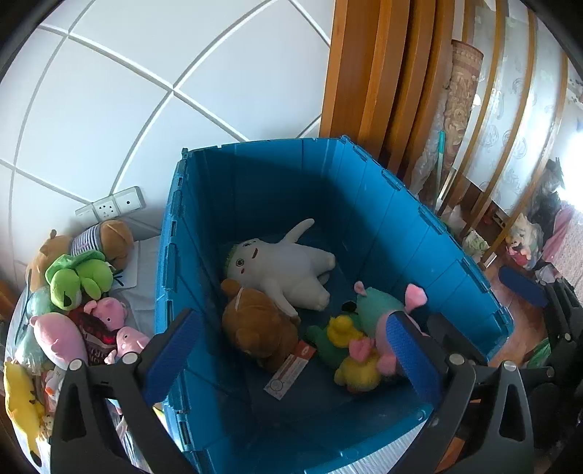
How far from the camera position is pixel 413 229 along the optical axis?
34.7 centimetres

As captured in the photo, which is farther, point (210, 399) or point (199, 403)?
point (210, 399)

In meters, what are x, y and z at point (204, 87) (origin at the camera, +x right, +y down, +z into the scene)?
(-0.228, -0.418, 0.448)

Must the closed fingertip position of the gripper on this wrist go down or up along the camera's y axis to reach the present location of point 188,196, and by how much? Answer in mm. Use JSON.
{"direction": "up", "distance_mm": 119}

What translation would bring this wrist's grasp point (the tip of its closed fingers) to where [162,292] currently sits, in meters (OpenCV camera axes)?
(-0.128, 0.011, 0.064)

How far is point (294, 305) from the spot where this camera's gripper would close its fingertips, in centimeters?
34.6

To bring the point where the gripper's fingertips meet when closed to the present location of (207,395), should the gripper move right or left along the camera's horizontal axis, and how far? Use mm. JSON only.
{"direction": "left", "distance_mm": 84}

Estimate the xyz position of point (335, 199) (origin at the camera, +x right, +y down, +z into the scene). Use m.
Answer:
(0.119, -0.125, 0.580)

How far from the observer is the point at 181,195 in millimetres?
309

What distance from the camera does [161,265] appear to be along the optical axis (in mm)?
220

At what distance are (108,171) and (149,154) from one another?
14.2 centimetres

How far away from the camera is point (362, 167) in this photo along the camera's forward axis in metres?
0.456

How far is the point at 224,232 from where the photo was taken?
23.77 inches

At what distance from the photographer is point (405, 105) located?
569 millimetres

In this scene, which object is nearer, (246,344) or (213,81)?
(246,344)

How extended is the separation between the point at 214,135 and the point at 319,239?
1.433ft

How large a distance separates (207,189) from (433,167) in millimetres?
972

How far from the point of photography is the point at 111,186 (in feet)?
1.626

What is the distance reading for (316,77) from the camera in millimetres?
546

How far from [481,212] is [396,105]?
842 mm

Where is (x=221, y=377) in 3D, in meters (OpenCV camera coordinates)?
(-0.091, 0.173, 0.249)

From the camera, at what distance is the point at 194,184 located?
413 millimetres

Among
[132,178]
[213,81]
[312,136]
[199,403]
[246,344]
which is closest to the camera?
[199,403]

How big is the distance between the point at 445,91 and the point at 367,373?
108.0cm

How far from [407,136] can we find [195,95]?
72.3 centimetres

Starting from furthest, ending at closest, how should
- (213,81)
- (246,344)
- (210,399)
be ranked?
1. (213,81)
2. (246,344)
3. (210,399)

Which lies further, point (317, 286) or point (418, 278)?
point (317, 286)
